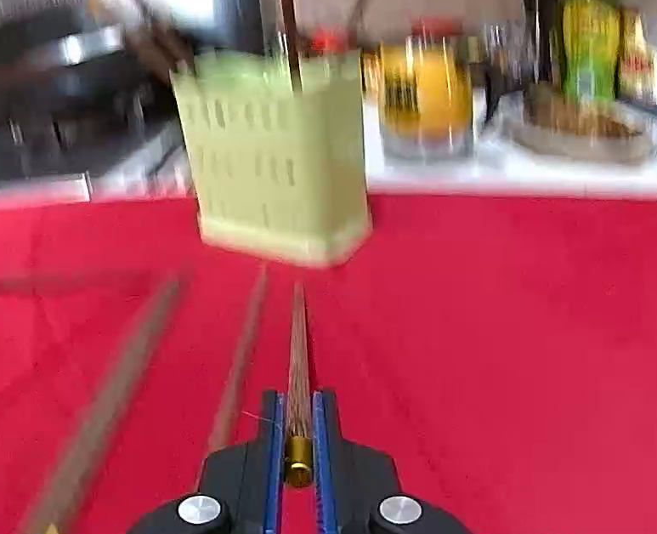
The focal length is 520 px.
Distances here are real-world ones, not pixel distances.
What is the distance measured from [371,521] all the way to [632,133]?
0.633 metres

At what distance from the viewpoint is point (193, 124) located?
1.288 ft

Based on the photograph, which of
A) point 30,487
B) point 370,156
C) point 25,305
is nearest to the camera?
point 30,487

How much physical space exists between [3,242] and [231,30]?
574 mm

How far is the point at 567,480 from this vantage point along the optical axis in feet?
0.683

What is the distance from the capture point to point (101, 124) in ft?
2.430

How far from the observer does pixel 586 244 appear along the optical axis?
38.2 centimetres

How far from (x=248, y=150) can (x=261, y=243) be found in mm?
77

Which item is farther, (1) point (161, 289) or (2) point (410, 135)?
(2) point (410, 135)

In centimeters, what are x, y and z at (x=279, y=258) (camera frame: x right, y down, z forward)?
(-3.8, -0.7, 40.0)

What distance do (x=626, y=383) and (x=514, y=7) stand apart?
72.5 cm

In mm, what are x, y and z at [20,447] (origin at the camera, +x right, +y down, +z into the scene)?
(-169, 100, 242)

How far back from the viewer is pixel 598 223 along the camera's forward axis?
0.410 m

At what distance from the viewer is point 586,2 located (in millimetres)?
680

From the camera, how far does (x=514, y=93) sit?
752 millimetres

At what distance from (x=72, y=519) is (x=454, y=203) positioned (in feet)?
1.261

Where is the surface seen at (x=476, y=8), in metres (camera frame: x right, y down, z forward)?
(0.251, -0.429, 0.775)

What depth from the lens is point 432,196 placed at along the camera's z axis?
0.472 metres

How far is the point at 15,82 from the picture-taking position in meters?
0.584

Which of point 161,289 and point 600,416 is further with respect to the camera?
point 161,289

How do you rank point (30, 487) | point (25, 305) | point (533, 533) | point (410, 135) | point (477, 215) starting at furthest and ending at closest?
point (410, 135), point (477, 215), point (25, 305), point (30, 487), point (533, 533)

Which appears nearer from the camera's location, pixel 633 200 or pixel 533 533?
pixel 533 533
